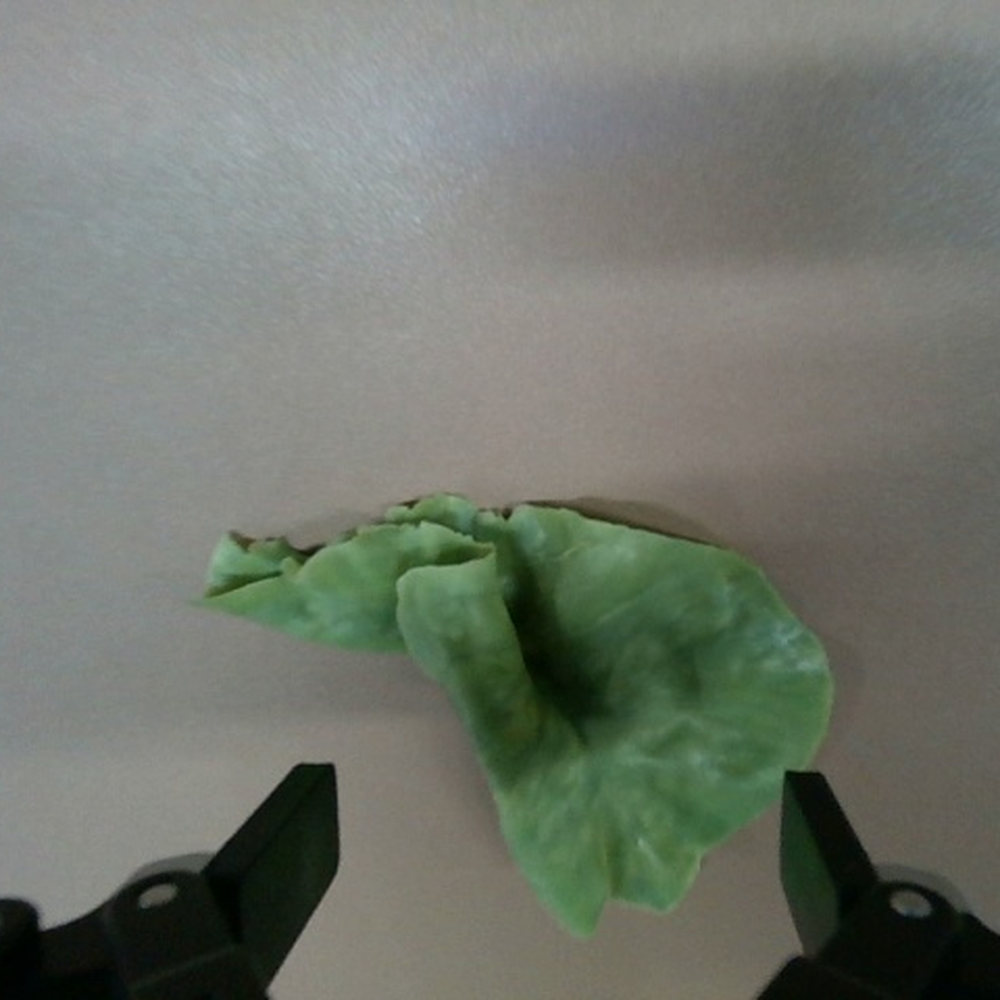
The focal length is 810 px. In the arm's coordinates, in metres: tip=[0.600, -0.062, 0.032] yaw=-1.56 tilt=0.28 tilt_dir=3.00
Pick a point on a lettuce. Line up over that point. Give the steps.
Lettuce: at (586, 690)
Going straight down, the gripper lands at: (568, 753)
Gap right in the image ≈ 0.004 m
Gap up in the image ≈ 0.011 m
Image right, in the arm's axes = (cos(yaw), sin(yaw)) = (cos(-1.56), sin(-1.56)) = (0.011, -1.000)
Image up, in the arm's axes = (-sin(yaw), cos(yaw)) = (1.000, 0.011)
Move = gap right · image right + gap up · image up = 0.004 · (0.011, -1.000) + 0.011 · (1.000, 0.011) = (0.011, -0.004) m
Target = tip + move = (0.600, -0.062) + (0.011, -0.004) = (0.611, -0.066) m
Distance to move = √(0.011² + (-0.004)²) = 0.012 m
Lined up before the move (within 0.02 m)? 0.012 < 0.02, so yes
